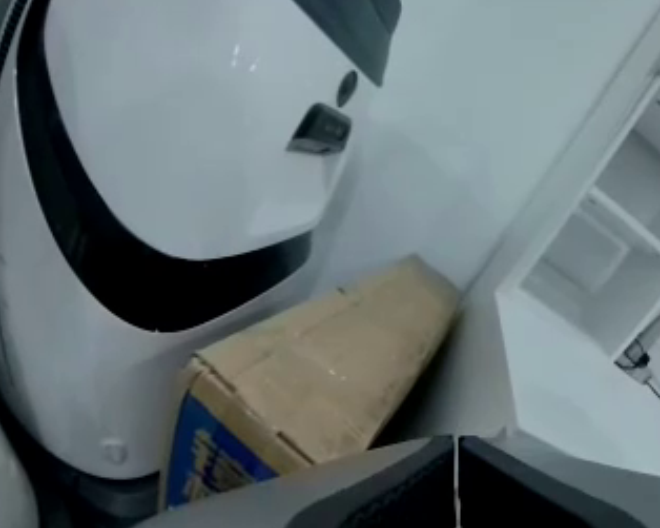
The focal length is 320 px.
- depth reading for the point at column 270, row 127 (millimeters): 354
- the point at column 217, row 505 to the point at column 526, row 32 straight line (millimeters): 924
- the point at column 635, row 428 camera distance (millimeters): 261
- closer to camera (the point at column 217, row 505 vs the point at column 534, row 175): point at column 217, row 505
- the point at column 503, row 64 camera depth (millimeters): 611
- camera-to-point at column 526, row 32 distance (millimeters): 568
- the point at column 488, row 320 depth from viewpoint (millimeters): 438
